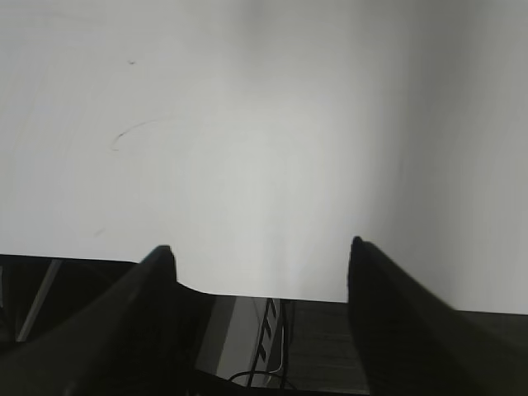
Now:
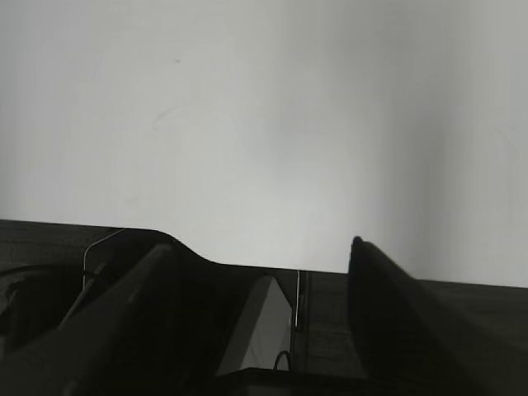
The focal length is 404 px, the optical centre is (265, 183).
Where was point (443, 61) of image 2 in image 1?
[487, 69]
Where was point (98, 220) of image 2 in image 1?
[68, 251]
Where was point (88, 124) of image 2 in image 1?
[33, 145]
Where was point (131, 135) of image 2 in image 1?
[90, 159]
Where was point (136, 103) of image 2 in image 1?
[89, 120]
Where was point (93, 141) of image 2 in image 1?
[44, 166]
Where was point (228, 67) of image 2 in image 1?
[204, 75]
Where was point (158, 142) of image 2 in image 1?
[125, 167]
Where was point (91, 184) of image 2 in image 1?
[52, 213]
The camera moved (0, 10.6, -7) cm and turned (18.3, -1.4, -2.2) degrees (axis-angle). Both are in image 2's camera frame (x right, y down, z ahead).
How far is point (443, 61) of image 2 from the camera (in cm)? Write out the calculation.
Same point in image 1: (487, 69)
Lens distortion: small
With the camera's turn undone = (487, 69) rotated by (-18.3, 1.4, 2.2) degrees = (494, 209)
Parallax in y = 209 − 61 = 148 px
Pixels from centre = 209 − 183 = 26 px
Depth = (focal length × move down − pixels from centre × move ahead) ÷ parallax = (404 × 10.6 − 26 × (-7)) ÷ 148 = (4282.4 − (-182)) ÷ 148 = 4464.4 ÷ 148 = 30.2 cm
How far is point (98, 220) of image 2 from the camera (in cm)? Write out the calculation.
Same point in image 1: (68, 251)
Lens distortion: small
With the camera's turn undone = (68, 251) rotated by (-18.3, 1.4, 2.2) degrees = (54, 386)
Parallax in y = 386 − 220 = 166 px
Pixels from centre = 386 − 183 = 203 px
Depth = (focal length × move down − pixels from centre × move ahead) ÷ parallax = (404 × 10.6 − 203 × (-7)) ÷ 166 = (4282.4 − (-1421)) ÷ 166 = 5703.4 ÷ 166 = 34.4 cm
